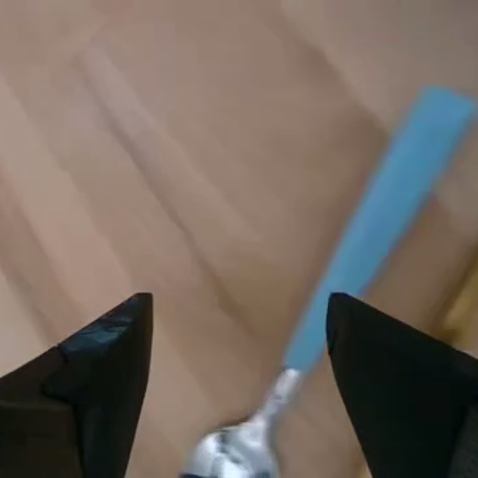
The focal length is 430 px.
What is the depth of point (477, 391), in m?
0.060
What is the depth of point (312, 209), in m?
0.131
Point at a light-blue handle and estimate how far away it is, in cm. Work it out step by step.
Position in the image: (433, 128)
Edge pixels: (295, 368), (454, 93)
Apparent size = sqrt((454 - 295)^2 + (368 - 93)^2) = 318 px
True size: about 9.1 cm
Distance from the camera = focal length * true size / apparent size = 430 * 9.1 / 318 = 12.3 cm
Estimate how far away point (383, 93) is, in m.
0.125
